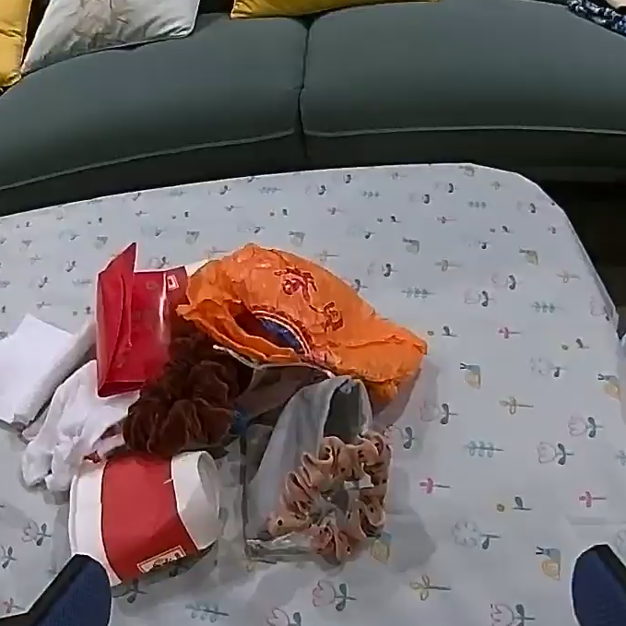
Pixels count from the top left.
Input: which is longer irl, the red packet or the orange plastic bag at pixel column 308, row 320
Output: the orange plastic bag
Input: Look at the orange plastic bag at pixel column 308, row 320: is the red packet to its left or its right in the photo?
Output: left
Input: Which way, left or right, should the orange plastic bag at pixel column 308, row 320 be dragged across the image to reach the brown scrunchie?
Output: left
